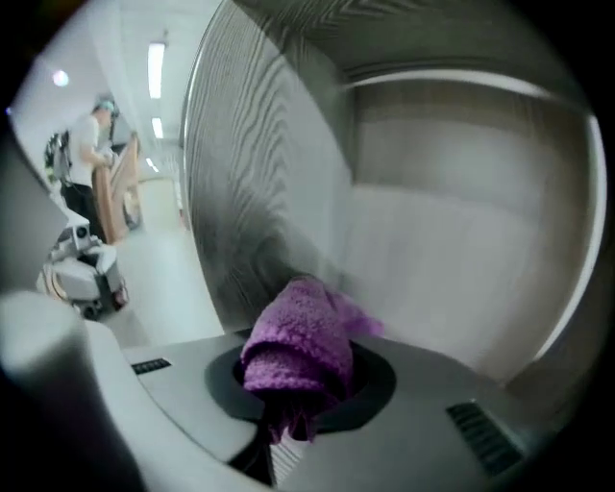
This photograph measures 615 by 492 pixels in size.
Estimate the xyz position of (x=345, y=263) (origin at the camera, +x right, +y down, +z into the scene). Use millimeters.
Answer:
(45, 24, 171)

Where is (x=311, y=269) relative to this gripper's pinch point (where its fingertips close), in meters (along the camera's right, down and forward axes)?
(0.010, -0.030, 0.023)

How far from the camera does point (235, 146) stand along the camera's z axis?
57mm

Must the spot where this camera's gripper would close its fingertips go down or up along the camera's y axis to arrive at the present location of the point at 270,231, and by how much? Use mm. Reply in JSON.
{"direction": "up", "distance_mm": 61}

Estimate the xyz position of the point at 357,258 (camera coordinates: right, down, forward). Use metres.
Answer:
(0.056, 0.016, 0.159)

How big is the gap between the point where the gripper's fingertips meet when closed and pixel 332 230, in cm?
7.8

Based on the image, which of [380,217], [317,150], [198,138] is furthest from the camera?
[380,217]

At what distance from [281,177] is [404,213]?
4.36 inches

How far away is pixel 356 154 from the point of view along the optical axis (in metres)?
0.128

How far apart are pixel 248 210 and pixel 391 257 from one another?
134mm

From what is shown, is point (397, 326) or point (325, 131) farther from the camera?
point (397, 326)

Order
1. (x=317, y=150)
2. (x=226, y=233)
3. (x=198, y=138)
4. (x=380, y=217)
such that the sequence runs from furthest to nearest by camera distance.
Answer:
(x=380, y=217)
(x=317, y=150)
(x=226, y=233)
(x=198, y=138)

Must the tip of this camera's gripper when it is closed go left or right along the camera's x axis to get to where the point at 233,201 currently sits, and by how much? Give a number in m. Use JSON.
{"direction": "left", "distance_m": 0.030}

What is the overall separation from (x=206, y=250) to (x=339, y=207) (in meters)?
0.113

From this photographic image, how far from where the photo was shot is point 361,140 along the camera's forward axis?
121 mm

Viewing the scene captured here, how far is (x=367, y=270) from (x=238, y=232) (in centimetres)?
13.7

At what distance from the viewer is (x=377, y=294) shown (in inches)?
5.98

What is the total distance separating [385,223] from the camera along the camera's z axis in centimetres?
13.0

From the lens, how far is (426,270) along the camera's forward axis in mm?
112

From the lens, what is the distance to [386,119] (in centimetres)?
9.9

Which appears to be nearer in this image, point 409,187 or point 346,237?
point 409,187

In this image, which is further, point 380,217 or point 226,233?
point 380,217

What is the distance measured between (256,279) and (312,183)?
0.077 meters

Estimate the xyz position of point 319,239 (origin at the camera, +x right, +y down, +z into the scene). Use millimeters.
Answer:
(10, -4, 124)

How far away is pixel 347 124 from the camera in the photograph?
10.8cm

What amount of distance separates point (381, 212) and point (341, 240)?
50mm

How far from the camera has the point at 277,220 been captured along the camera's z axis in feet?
0.288
